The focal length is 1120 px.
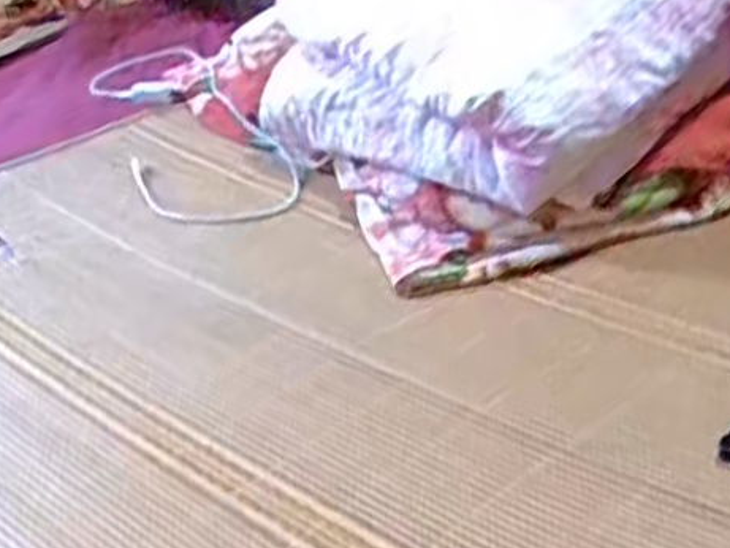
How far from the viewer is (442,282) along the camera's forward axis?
38.15 inches

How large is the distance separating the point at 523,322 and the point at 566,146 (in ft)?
0.552

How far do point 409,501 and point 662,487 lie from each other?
0.158 meters

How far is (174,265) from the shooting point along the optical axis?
104.0 cm

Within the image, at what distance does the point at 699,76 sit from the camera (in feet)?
3.398

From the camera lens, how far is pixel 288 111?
117.4 centimetres

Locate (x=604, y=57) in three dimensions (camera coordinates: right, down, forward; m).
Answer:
(0.202, -0.182, 0.978)

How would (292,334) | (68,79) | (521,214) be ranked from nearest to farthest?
(292,334)
(521,214)
(68,79)

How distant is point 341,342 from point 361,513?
20.7cm

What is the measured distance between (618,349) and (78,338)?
44.8 centimetres

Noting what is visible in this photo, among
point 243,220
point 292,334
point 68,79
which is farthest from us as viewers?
point 68,79

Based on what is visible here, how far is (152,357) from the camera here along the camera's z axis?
91.1 cm

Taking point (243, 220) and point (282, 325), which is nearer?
point (282, 325)

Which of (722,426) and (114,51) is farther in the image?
(114,51)

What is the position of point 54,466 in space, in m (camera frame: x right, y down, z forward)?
(-0.219, 0.136, 0.780)

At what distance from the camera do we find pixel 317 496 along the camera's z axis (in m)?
0.727

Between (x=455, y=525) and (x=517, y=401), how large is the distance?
13.3 cm

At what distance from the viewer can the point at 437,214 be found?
104.6 centimetres

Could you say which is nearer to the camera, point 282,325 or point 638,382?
point 638,382

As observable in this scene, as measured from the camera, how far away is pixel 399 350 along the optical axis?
857 millimetres

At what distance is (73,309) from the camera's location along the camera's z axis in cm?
99.3

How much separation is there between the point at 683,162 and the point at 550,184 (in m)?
0.142

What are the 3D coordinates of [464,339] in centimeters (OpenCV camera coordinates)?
(7.6, 5.1, 86.0)
